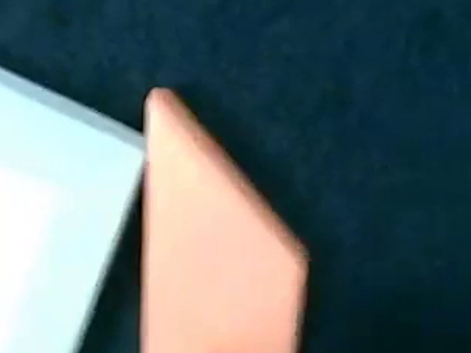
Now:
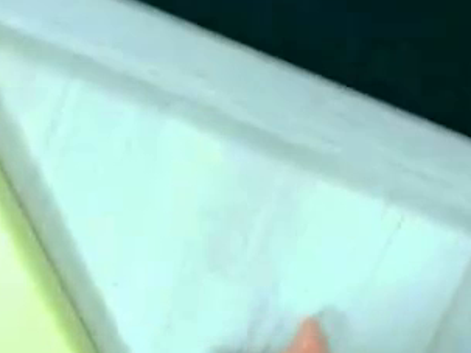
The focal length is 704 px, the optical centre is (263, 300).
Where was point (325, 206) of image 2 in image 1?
out of view
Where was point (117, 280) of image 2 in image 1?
out of view
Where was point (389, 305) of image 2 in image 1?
[4, 300]
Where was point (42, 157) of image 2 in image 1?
out of view
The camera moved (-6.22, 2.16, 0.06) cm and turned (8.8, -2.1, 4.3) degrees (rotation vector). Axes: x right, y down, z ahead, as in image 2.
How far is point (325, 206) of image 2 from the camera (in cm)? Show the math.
Same point in image 1: out of view, so can't triangulate
Estimated depth: about 11.9 cm
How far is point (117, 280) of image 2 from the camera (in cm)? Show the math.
Same point in image 1: out of view, so can't triangulate
Estimated depth: about 12.2 cm
